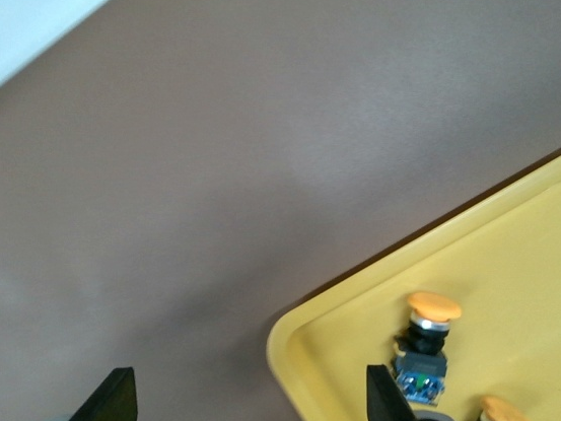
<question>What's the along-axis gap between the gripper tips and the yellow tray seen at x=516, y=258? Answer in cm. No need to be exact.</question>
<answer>Around 14 centimetres</answer>
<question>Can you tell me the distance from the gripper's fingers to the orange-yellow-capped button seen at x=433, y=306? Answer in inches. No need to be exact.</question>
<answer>Around 7 inches</answer>
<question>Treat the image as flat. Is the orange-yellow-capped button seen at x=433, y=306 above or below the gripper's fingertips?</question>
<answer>Above</answer>
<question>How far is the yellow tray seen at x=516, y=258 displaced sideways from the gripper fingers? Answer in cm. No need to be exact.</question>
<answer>20 centimetres right</answer>
